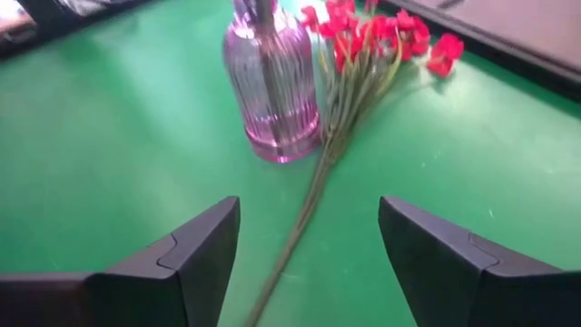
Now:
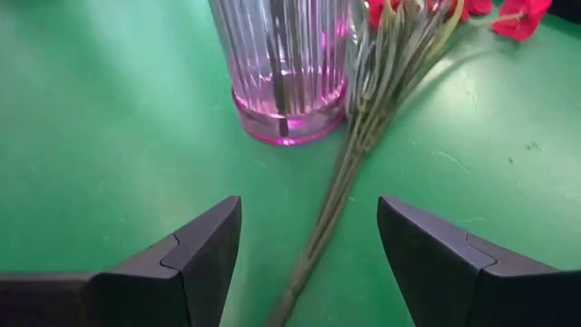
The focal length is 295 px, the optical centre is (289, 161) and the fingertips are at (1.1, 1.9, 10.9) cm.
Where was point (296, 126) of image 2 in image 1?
[288, 149]
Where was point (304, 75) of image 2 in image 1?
[289, 118]
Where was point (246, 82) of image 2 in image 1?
[253, 122]
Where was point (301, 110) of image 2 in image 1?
[289, 140]
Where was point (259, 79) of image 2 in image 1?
[261, 120]
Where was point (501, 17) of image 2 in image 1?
[431, 57]
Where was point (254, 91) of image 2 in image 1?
[259, 128]
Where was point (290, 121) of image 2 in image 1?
[284, 147]
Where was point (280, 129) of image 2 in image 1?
[277, 152]
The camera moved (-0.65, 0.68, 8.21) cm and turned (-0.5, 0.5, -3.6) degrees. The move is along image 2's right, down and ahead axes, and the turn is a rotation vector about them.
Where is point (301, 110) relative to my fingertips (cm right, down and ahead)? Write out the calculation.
Match in image 1: (289, 140)
Lens distortion: small
Corrected for the turn = (289, 140) rotated by (0.5, -0.5, 3.6) degrees = (288, 137)
Shift in y = 137 − 110 = 27 px
Pixels from centre = 137 − 161 = -24 px
Depth = (focal length × move down − pixels from centre × move ahead) ÷ shift = (295 × 0.68 − (-24) × 8.21) ÷ 27 = (200.6 − (-197.04)) ÷ 27 = 397.64 ÷ 27 = 14.7 cm
Right of the camera = (x − centre x) × depth ÷ focal length = (301 − 289) × 14.7 ÷ 295 = 0.6 cm
Down from the camera = (y − centre y) × depth ÷ focal length = (110 − 161) × 14.7 ÷ 295 = -2.5 cm
Offset = (right, down, depth) − fingertips = (0.6, -2.5, 14.7) − (1.1, 1.9, 10.9) = (-0.5, -4.4, 3.8) cm
Between the fingers? no
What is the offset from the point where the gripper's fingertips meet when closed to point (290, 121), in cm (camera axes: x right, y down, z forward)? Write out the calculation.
Match in image 1: (284, 147)
Lens distortion: small
Corrected for the turn = (284, 147) rotated by (0.5, -0.5, 3.6) degrees = (282, 144)
Shift in y = 144 − 121 = 23 px
Pixels from centre = 144 − 161 = -17 px
Depth = (focal length × move down − pixels from centre × move ahead) ÷ shift = (295 × 0.68 − (-17) × 8.21) ÷ 23 = (200.6 − (-139.57)) ÷ 23 = 340.17 ÷ 23 = 14.8 cm
Right of the camera = (x − centre x) × depth ÷ focal length = (290 − 289) × 14.8 ÷ 295 = 0.1 cm
Down from the camera = (y − centre y) × depth ÷ focal length = (121 − 161) × 14.8 ÷ 295 = -2.0 cm
Offset = (right, down, depth) − fingertips = (0.1, -2.0, 14.8) − (1.1, 1.9, 10.9) = (-1.0, -3.9, 3.9) cm
Between the fingers? no
